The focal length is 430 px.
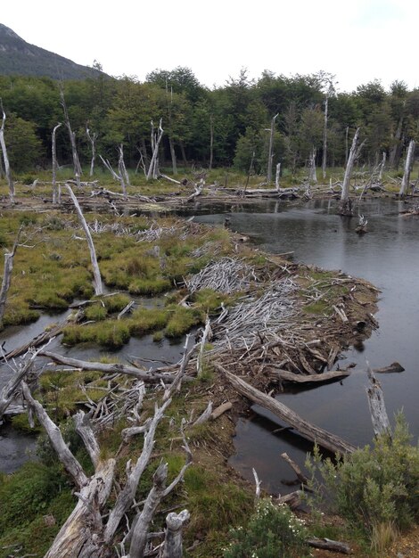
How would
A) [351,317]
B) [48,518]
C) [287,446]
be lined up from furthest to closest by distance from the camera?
[351,317] > [287,446] > [48,518]

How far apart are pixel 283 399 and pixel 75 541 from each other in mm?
6840

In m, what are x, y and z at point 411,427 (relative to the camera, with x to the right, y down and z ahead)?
(4.78, 3.51, 10.23)

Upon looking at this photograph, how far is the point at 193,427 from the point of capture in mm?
9281

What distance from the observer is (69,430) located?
332 inches

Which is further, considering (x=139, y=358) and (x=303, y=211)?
(x=303, y=211)

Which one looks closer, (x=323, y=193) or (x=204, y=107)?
(x=323, y=193)

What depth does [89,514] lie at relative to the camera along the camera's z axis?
19.4 ft

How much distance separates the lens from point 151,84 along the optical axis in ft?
258

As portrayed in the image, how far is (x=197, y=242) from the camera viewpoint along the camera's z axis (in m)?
25.8

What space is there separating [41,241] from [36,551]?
22.5 metres

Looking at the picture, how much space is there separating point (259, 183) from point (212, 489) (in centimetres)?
5843

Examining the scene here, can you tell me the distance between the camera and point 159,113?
6619cm

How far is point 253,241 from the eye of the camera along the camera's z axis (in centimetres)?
2878

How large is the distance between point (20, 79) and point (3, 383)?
8138 cm

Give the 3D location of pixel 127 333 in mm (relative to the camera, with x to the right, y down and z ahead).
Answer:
(-2903, 1930, 15234)

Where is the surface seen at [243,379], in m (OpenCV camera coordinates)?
(0.92, 2.68, 11.56)

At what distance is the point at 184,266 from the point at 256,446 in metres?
13.0

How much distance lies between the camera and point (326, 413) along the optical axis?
10969mm

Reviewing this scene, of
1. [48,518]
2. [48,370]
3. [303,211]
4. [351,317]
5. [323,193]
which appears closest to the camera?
[48,518]

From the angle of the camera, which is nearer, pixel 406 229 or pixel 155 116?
pixel 406 229

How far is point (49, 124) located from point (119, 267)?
54.7 m

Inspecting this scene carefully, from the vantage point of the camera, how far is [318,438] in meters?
9.24
